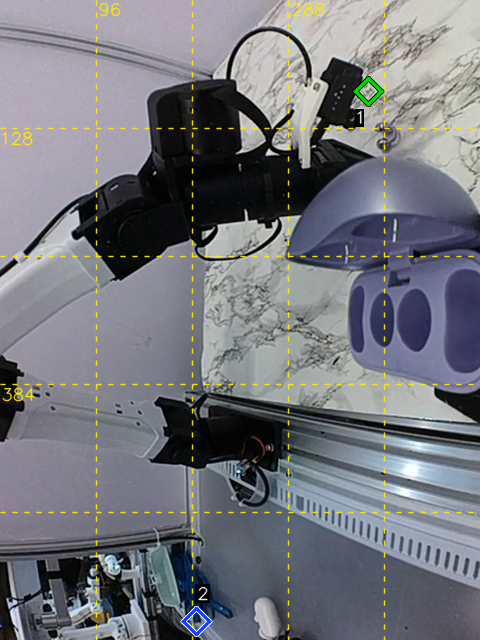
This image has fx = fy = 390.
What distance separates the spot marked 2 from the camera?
25.3 inches
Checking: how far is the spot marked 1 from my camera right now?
15.4 inches
